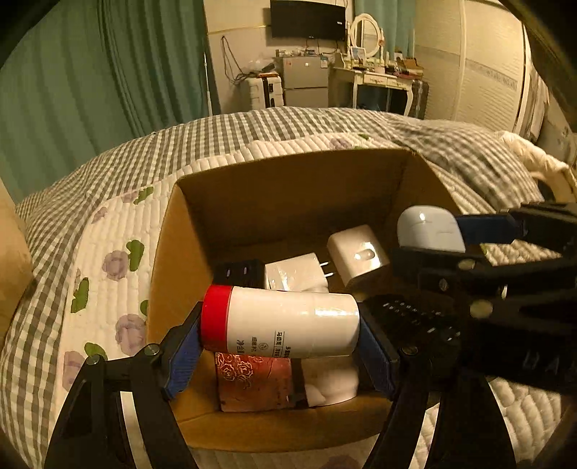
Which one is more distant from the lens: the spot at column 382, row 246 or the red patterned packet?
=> the spot at column 382, row 246
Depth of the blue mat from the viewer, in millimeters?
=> blue mat not found
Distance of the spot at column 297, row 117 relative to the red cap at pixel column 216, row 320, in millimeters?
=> around 469 millimeters
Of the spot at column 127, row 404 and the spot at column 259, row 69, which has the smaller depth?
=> the spot at column 127, row 404
